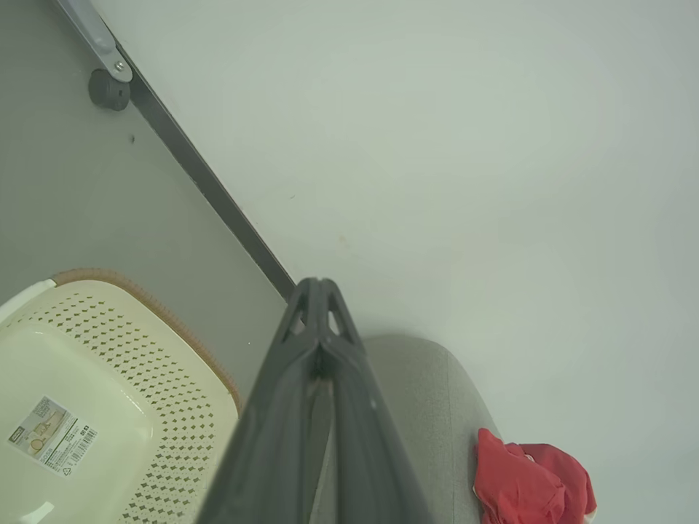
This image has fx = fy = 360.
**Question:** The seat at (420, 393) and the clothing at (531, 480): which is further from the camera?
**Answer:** The seat

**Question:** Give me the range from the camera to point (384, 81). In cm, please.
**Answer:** 54.3 cm

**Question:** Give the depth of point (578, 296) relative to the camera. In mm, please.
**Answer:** 715 mm

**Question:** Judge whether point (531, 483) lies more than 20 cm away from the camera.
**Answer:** Yes

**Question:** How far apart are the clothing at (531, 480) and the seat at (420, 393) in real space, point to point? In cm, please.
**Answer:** 20.8 cm

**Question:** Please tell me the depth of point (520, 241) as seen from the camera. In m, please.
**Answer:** 0.666 m

